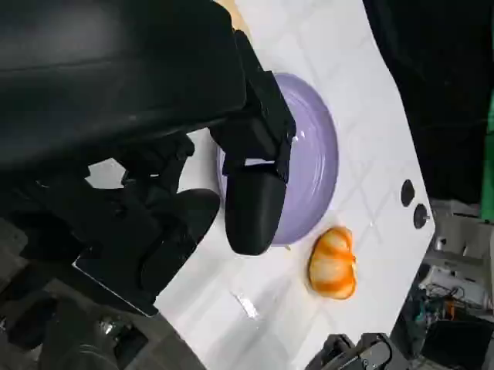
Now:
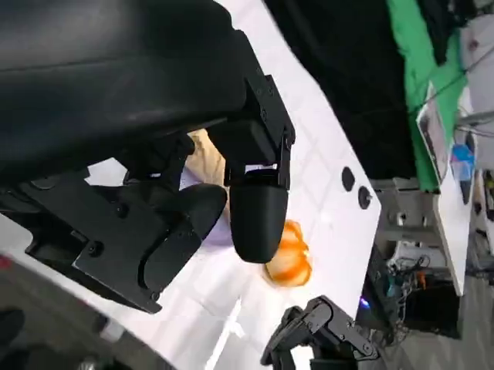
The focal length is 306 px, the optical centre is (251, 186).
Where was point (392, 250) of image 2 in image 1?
[425, 274]
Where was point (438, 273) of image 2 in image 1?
[471, 308]
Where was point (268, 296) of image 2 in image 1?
[305, 304]
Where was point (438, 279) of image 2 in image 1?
[469, 314]
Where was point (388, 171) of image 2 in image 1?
[447, 192]
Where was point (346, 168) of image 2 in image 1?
[407, 181]
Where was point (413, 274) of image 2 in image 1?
[442, 303]
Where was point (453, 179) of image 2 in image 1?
out of view
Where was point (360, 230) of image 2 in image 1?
[409, 250]
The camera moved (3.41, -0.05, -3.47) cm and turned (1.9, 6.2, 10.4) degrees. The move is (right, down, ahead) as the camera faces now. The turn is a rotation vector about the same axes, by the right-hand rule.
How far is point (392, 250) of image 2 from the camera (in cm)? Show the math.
Same point in image 1: (425, 274)
Lens distortion: small
Corrected for the turn = (425, 274) rotated by (-1.9, -6.2, -10.4) degrees = (398, 251)
Disparity in x = 398 - 392 = 6 px, too small to triangulate
Depth ≈ 245.2 cm
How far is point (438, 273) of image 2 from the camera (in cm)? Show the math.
Same point in image 1: (471, 308)
Lens distortion: small
Corrected for the turn = (471, 308) rotated by (-1.9, -6.2, -10.4) degrees = (444, 274)
Disparity in x = 444 - 438 = 6 px, too small to triangulate
Depth ≈ 233.6 cm
